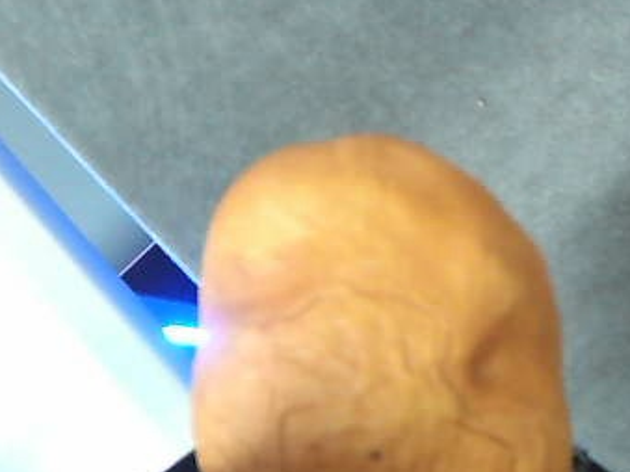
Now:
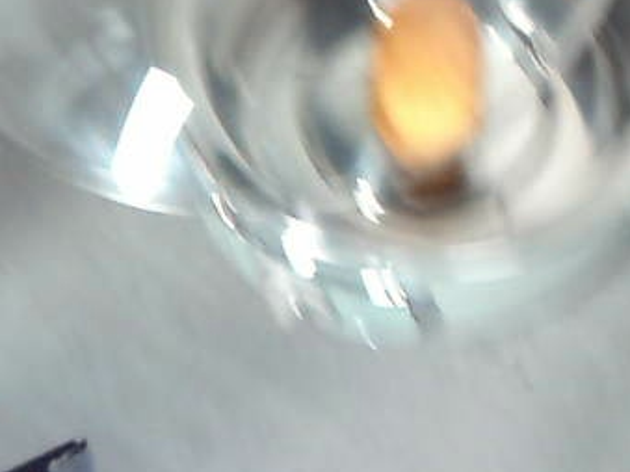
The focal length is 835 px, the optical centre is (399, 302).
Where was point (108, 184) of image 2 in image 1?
out of view
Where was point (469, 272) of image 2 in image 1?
out of view
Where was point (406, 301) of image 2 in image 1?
out of view
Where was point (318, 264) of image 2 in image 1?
out of view
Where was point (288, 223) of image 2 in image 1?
out of view
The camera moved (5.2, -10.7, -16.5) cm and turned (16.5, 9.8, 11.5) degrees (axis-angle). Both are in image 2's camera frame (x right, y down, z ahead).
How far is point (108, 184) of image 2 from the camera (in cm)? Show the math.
Same point in image 1: out of view, so can't triangulate
Depth by eye: about 48.0 cm
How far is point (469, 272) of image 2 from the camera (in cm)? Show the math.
Same point in image 1: out of view, so can't triangulate
Depth by eye: about 32.9 cm
